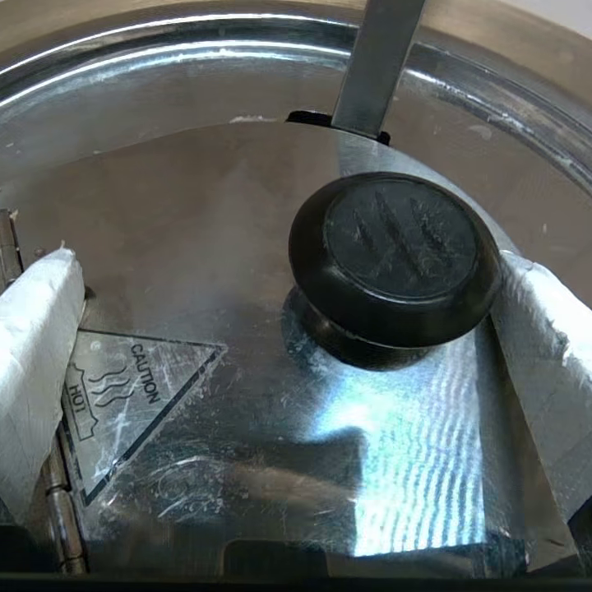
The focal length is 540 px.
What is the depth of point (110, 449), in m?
0.109
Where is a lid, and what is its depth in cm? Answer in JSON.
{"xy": [219, 215], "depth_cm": 13.6}
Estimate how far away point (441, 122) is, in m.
0.158
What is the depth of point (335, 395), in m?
0.114
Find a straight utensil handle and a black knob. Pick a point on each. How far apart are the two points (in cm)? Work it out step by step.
Straight utensil handle: pixel (377, 66), depth ≈ 13.8 cm
Black knob: pixel (395, 255), depth ≈ 10.6 cm
Difference in the image plane ≈ 5.2 cm
Depth difference = 13.8 - 10.6 = 3.2 cm
Distance = sqrt(difference in the image plane^2 + depth difference^2) = sqrt(5.2^2 + 3.2^2) = 6.1 cm
